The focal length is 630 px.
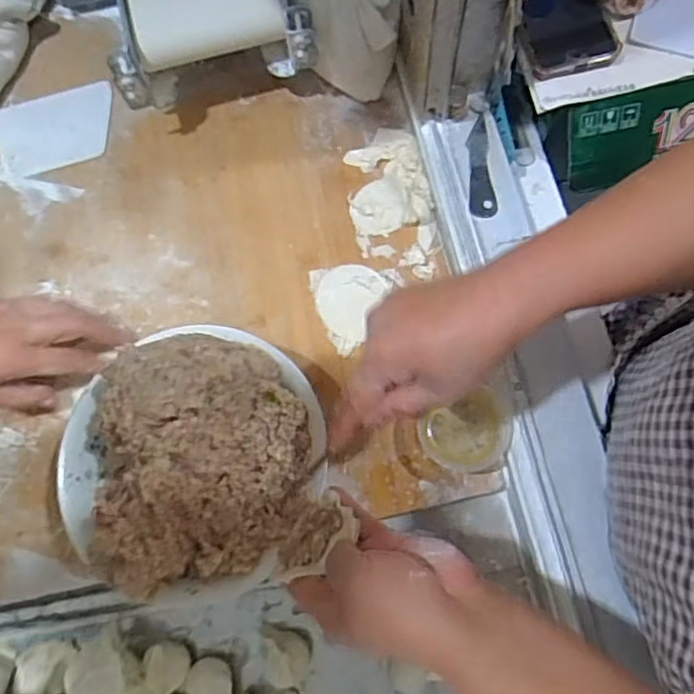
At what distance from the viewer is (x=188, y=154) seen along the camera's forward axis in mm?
604

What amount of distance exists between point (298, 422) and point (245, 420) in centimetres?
3.9

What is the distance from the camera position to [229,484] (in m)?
0.446

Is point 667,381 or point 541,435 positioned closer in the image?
point 667,381

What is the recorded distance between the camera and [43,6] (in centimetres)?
63.0

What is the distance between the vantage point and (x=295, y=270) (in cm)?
57.1

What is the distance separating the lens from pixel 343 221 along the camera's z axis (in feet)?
1.906

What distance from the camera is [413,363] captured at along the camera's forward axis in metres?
0.371

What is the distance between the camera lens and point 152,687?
0.497m

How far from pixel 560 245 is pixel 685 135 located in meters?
0.352

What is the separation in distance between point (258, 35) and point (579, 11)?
12.20 inches

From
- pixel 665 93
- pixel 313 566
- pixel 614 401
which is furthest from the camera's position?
pixel 665 93

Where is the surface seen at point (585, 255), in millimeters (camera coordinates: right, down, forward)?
(131, -51, 342)

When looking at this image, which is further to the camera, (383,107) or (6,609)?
(383,107)

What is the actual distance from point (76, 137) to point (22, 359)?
0.253 m

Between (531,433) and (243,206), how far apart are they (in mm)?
330

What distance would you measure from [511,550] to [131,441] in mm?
315

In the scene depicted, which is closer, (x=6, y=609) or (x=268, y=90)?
(x=6, y=609)

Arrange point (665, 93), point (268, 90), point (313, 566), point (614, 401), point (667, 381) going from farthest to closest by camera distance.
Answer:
point (268, 90)
point (665, 93)
point (614, 401)
point (313, 566)
point (667, 381)

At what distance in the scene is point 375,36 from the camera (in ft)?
1.688

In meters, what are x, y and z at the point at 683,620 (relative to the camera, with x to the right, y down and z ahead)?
(0.168, 0.135, 0.325)

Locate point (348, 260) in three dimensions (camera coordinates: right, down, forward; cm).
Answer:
(0.1, -8.0, 57.0)

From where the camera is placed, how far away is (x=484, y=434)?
20.60 inches
